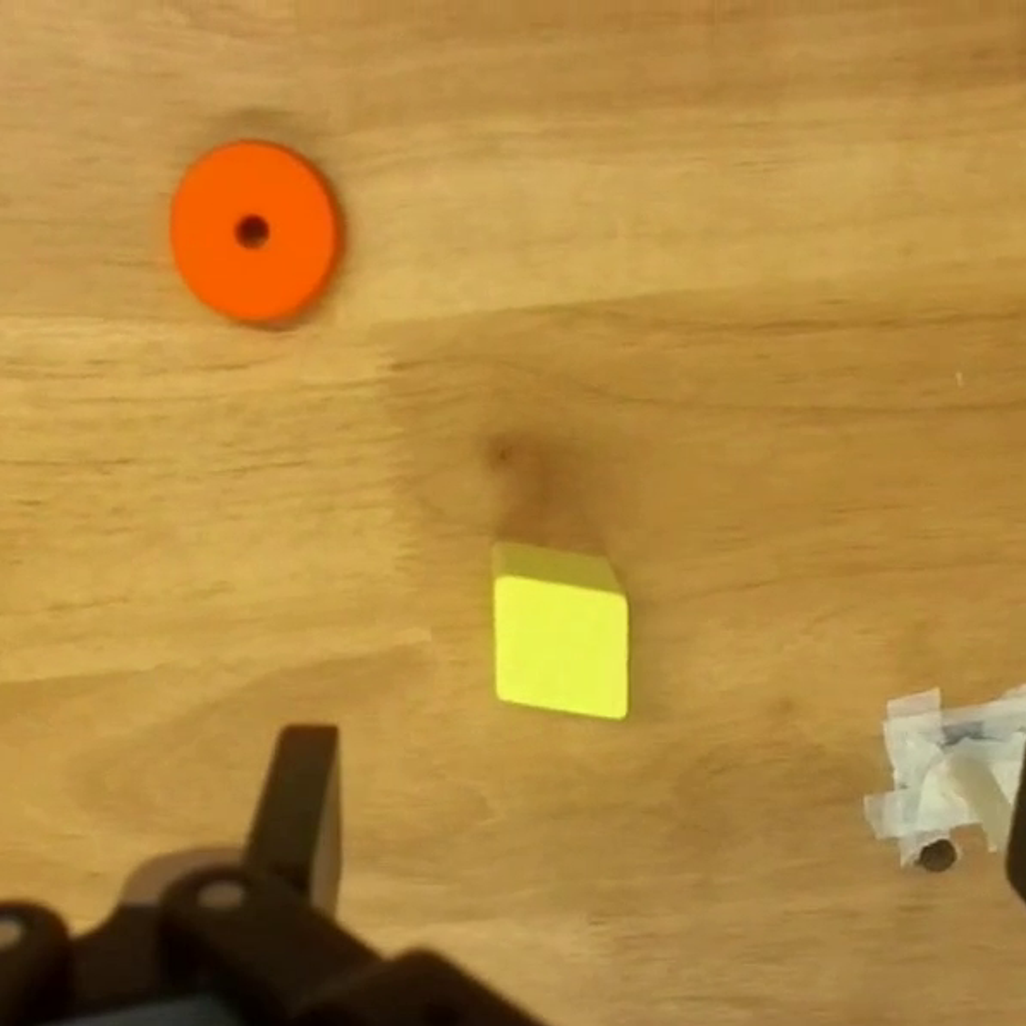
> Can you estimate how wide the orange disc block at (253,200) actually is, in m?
0.036 m.
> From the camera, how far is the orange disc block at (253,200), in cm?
26.8 cm.
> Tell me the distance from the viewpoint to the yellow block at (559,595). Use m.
0.266 m.
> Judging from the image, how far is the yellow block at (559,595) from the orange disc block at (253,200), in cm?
10.6 cm.
